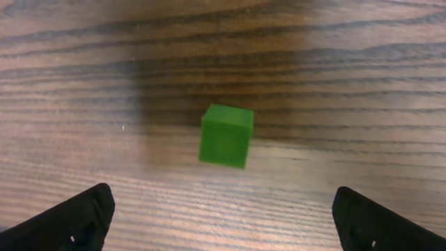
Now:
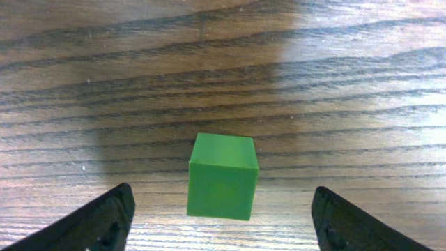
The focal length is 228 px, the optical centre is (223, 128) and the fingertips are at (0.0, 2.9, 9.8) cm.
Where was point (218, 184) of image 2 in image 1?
[221, 137]
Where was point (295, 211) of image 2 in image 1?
[287, 177]
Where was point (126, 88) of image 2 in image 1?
[160, 66]
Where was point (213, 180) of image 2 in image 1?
[218, 133]
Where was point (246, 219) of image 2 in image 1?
[242, 168]
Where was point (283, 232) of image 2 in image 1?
[277, 195]
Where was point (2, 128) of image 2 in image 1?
[69, 92]
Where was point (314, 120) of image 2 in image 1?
[302, 99]
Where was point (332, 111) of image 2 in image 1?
[317, 92]
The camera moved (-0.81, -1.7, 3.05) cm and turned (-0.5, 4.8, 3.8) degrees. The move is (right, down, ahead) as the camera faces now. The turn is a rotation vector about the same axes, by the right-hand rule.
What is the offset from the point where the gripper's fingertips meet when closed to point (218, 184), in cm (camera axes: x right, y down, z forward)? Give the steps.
Match in image 1: (221, 137)
Lens distortion: small
Without the rotation = (221, 137) rotated by (0.5, -4.8, -3.8) degrees = (202, 136)
Disparity in y = 136 - 184 = -48 px
Pixels from centre = 136 - 128 = 8 px
Depth = (focal length * move down - pixels from centre * move ahead) / disparity = (228 * (-1.7) - 8 * 3.05) / (-48) = (-387.6 - 24.4) / (-48) = -412 / (-48) = 8.6 cm
Right of the camera = (x - centre x) * depth / focal length = (218 - 223) * 8.6 / 228 = -0.2 cm
Down from the camera = (y - centre y) * depth / focal length = (184 - 128) * 8.6 / 228 = 2.1 cm
Offset = (right, down, depth) - fingertips = (-0.2, 2.1, 8.6) - (0.0, 2.9, 9.8) = (-0.2, -0.8, -1.2) cm
Would the fingertips close on that exact spot? maybe
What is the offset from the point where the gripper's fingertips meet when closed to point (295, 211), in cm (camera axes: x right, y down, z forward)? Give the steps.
Match in image 1: (287, 177)
Lens distortion: small
Without the rotation = (287, 177) rotated by (0.5, -4.8, -3.8) degrees = (270, 170)
Disparity in y = 170 - 211 = -41 px
Pixels from centre = 170 - 128 = 42 px
Depth = (focal length * move down - pixels from centre * move ahead) / disparity = (228 * (-1.7) - 42 * 3.05) / (-41) = (-387.6 - 128.1) / (-41) = -515.7 / (-41) = 12.6 cm
Right of the camera = (x - centre x) * depth / focal length = (295 - 223) * 12.6 / 228 = 4.0 cm
Down from the camera = (y - centre y) * depth / focal length = (211 - 128) * 12.6 / 228 = 4.6 cm
Offset = (right, down, depth) - fingertips = (4.0, 4.6, 12.6) - (0.0, 2.9, 9.8) = (4.0, 1.7, 2.8) cm
Would the fingertips close on that exact spot? no
